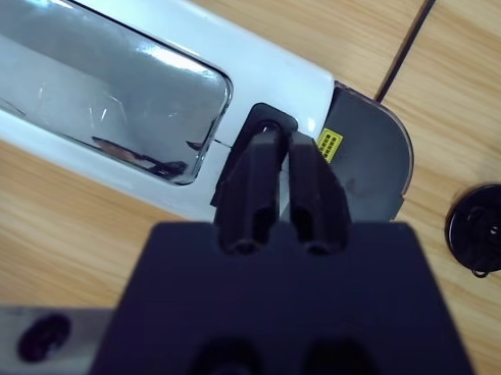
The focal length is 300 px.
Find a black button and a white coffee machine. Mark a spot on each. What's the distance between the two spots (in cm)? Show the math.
Black button: pixel (259, 121), depth ≈ 11.8 cm
White coffee machine: pixel (100, 69), depth ≈ 11.8 cm
Difference across the image ≈ 6.5 cm
Depth difference = 11.8 - 11.8 = 0.0 cm
Straight-line distance = sqrt(difference across the image^2 + depth difference^2) = sqrt(6.5^2 + 0.0^2) = 6.5 cm
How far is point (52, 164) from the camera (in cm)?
33.3
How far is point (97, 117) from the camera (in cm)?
12.1
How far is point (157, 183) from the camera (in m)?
0.123
